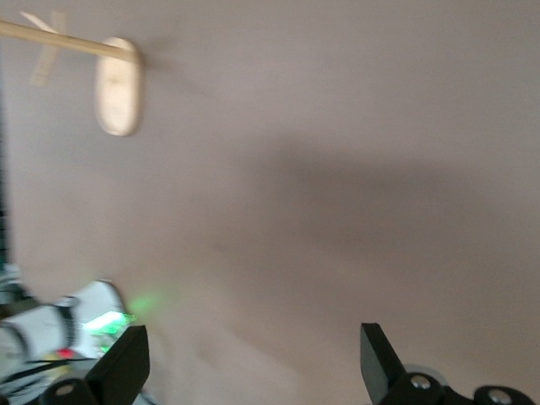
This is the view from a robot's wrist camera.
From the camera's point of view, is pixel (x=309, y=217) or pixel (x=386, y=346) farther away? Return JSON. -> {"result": "pixel (x=309, y=217)"}
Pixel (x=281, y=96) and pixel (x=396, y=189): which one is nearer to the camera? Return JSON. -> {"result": "pixel (x=396, y=189)"}
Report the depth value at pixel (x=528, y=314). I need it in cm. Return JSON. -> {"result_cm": 43.7}
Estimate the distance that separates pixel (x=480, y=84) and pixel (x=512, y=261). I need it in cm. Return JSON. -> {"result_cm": 22.2}
